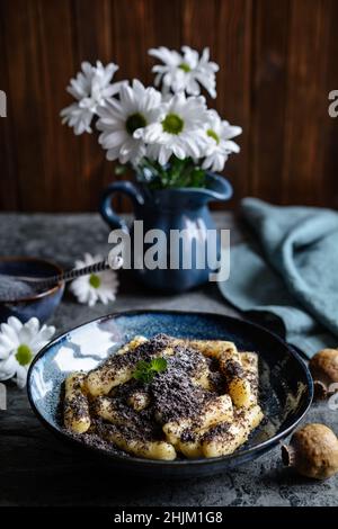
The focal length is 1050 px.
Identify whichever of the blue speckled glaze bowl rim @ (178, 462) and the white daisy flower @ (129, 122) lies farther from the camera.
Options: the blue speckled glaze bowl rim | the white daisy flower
the white daisy flower
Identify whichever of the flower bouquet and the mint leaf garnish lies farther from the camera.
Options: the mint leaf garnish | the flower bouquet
the flower bouquet
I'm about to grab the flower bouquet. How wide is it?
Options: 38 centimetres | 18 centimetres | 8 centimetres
18 centimetres
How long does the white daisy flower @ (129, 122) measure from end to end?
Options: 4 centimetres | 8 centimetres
8 centimetres
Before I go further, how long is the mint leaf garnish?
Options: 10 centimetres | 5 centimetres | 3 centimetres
3 centimetres
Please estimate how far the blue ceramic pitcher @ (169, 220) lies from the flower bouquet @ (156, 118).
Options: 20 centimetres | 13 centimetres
13 centimetres
